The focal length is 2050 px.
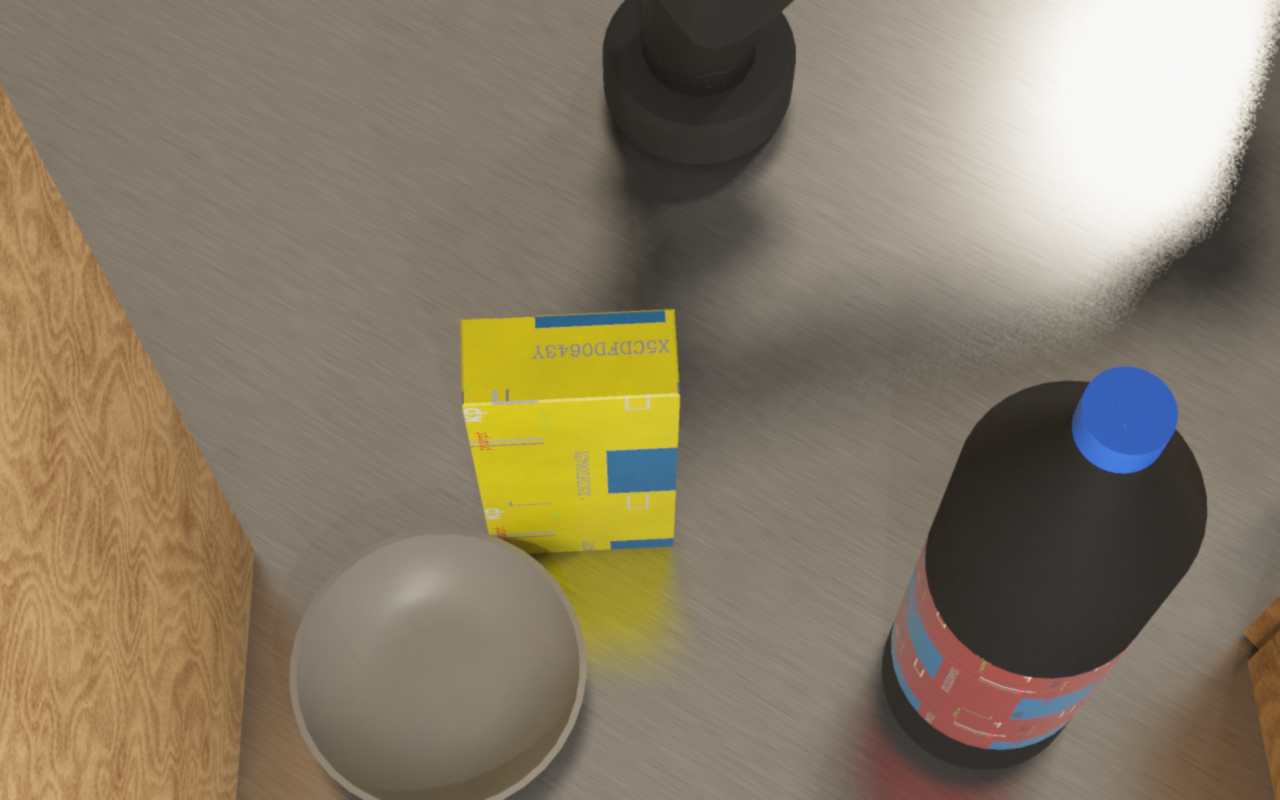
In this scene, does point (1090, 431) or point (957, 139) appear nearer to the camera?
point (1090, 431)

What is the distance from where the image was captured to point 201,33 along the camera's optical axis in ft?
3.475

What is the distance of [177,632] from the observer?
792 mm

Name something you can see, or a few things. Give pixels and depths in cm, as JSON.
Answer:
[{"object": "box", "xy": [574, 427], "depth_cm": 80.9}]

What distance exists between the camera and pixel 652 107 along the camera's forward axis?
39.43 inches

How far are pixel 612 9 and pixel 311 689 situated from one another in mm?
389

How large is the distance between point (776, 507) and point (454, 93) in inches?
10.78

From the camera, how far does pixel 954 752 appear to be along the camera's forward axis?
893mm

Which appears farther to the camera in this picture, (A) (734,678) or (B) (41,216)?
(A) (734,678)

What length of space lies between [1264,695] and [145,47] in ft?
2.076

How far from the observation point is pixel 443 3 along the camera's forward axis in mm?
1066

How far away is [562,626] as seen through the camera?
0.913 m

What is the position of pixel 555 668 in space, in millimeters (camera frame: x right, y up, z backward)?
(-38, -119, -914)

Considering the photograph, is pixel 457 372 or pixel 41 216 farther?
pixel 457 372

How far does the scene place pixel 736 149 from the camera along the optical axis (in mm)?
1018

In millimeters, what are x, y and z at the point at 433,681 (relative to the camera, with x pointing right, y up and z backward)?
(-93, -126, -922)

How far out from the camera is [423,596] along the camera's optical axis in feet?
3.066

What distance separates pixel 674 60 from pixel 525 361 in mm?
247
